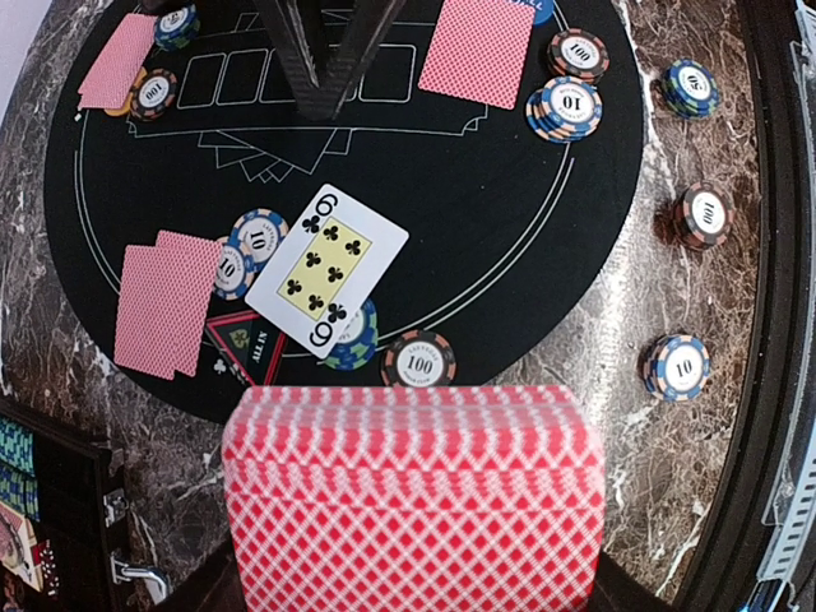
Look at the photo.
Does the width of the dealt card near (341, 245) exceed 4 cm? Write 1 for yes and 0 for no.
1
